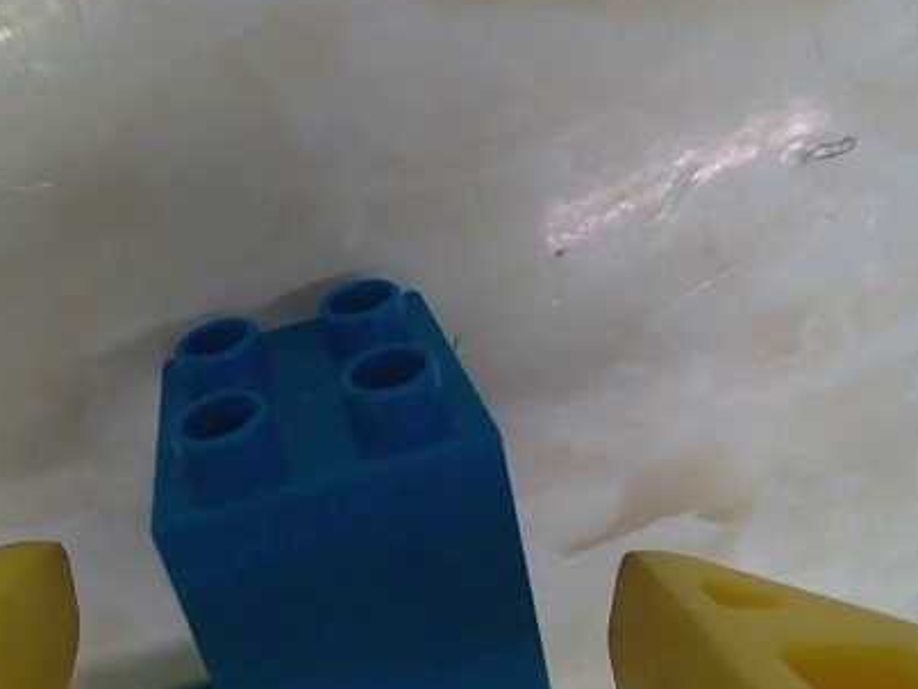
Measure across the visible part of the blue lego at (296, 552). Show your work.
Real size ~ 3.0 cm
Edges: (175, 588), (511, 490)
Apparent size = sqrt((511 - 175)**2 + (588 - 490)**2) = 350 px
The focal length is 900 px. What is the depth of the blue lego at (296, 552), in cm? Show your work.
Depth = focal length * real size / apparent size = 900 * 3.0 / 350 = 7.7 cm
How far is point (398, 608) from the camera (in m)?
0.081
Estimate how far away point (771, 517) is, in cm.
12.8
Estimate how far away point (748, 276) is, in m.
0.112
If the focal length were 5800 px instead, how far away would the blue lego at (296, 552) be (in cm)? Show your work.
Depth = focal length * real size / apparent size = 5800 * 3.0 / 350 = 49.7 cm
